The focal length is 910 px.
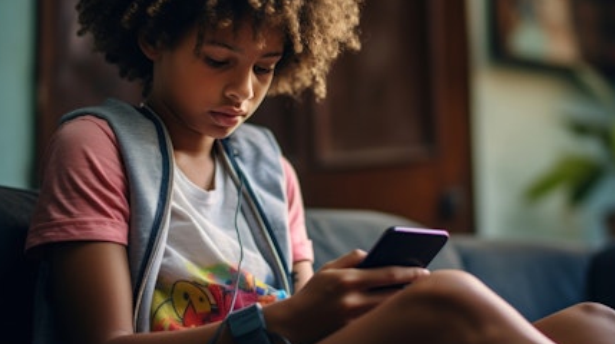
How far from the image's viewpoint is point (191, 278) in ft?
4.07

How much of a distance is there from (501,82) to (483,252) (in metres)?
2.28

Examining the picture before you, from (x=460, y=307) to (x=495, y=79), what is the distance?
3.28m

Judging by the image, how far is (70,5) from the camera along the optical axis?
319 cm

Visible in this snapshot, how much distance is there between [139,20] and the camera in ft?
4.43

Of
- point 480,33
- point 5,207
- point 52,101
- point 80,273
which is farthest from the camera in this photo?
point 480,33

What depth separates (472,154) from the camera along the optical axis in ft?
11.5

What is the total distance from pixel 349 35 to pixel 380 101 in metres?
2.02

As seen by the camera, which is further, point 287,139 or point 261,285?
point 287,139

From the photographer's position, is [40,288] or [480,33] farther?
[480,33]

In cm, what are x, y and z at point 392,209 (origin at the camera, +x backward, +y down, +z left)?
(-344, 14, -32)

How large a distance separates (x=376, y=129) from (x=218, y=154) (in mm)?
2094

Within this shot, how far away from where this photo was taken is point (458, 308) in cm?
96

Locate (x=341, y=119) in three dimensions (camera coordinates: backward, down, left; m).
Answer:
(-3.45, -0.20, -0.13)

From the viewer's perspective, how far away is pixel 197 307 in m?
1.24

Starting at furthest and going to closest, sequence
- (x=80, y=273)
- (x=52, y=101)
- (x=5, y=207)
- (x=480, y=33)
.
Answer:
(x=480, y=33), (x=52, y=101), (x=5, y=207), (x=80, y=273)

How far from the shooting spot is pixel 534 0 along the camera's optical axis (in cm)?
417

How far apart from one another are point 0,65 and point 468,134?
172 cm

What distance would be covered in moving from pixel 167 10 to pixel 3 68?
1.97 metres

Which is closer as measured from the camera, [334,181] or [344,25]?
[344,25]

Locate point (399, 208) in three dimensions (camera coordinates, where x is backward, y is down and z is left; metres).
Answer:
(-3.44, 0.14, -0.35)

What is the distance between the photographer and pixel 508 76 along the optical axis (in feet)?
13.7

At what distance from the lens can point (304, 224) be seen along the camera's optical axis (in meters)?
1.66
